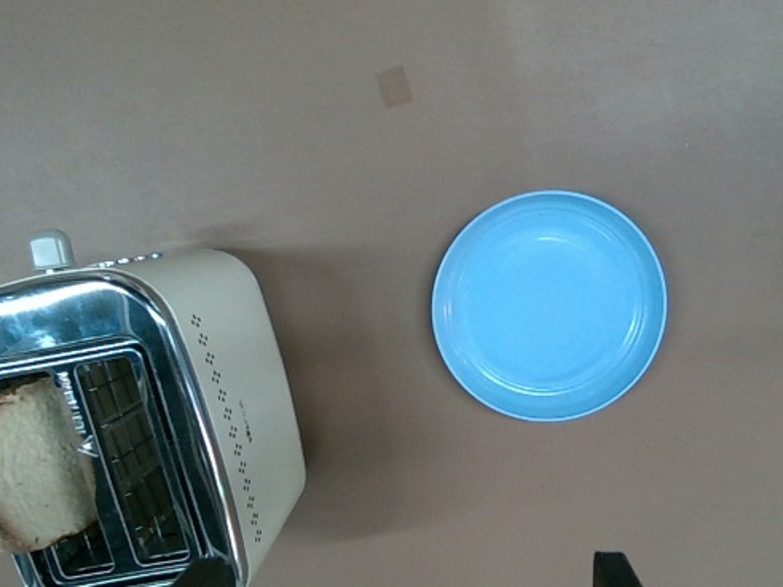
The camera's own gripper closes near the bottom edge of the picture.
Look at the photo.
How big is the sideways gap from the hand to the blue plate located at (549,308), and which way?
About 9.4 centimeters right.
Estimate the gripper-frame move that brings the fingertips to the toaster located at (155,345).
Measured from the fingertips in the tool frame, the toaster located at (155,345) lies 17.1 centimeters left, 3.6 centimeters up and 21.4 centimeters forward.
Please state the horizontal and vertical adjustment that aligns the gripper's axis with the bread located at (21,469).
To line the gripper up with the bread located at (21,469) in its own frame, it should move 25.1 centimeters left and 3.9 centimeters down.
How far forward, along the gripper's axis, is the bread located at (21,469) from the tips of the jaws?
20.2 centimeters from the fingertips.
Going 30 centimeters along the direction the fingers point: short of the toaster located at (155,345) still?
no
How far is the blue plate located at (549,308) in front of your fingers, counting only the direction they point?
38.5 centimeters along the approach axis.
